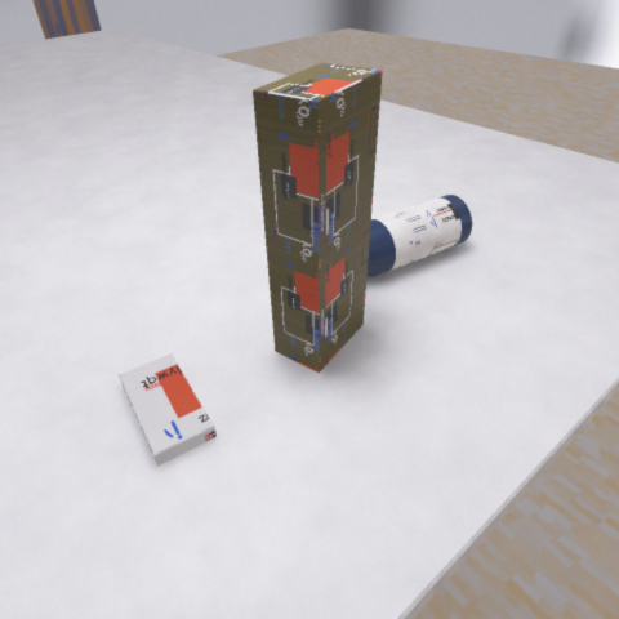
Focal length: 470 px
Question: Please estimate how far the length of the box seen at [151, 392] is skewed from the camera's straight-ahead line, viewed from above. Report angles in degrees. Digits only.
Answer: 32

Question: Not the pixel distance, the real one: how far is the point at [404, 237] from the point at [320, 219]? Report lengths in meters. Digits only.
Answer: 0.183

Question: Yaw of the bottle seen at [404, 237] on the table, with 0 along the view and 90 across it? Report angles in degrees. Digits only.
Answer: 60

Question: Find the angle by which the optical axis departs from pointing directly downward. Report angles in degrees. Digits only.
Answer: 50

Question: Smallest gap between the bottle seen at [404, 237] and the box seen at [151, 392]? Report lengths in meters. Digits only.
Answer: 0.161

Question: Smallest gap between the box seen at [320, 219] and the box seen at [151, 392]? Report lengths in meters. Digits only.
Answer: 0.078

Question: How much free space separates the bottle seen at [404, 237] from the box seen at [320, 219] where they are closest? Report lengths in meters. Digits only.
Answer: 0.019

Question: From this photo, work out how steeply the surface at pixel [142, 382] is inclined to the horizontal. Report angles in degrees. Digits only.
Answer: 0

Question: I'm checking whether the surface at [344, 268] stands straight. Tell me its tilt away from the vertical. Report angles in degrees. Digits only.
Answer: 0

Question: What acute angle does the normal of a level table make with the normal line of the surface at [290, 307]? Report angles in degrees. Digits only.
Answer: 90

